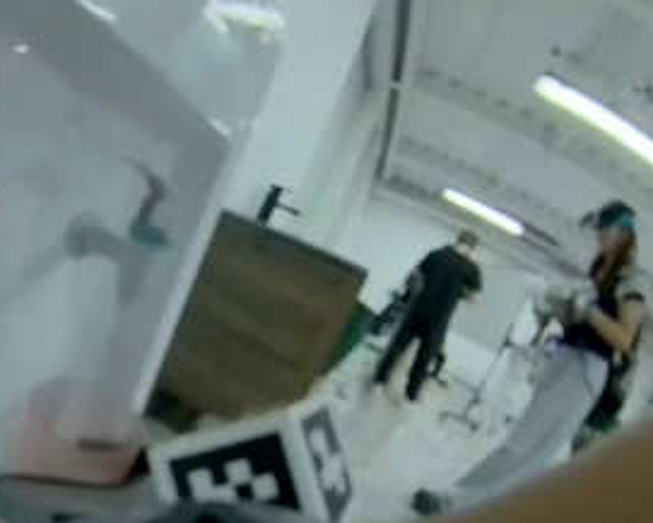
> What distance separates the marker cube seen at (259, 466) from the camera?
About 4.4 inches.
> Hey, which is nearer the camera, point (389, 75) or point (210, 394)?
Point (210, 394).
> I need the actual distance from the marker cube seen at (259, 466) to point (167, 476), not the on-screen one.
About 1.3 inches.
> Which sits in front relative to the camera, point (259, 295) or point (167, 476)?
Point (167, 476).
> Point (186, 483) closer than point (244, 278)?
Yes.
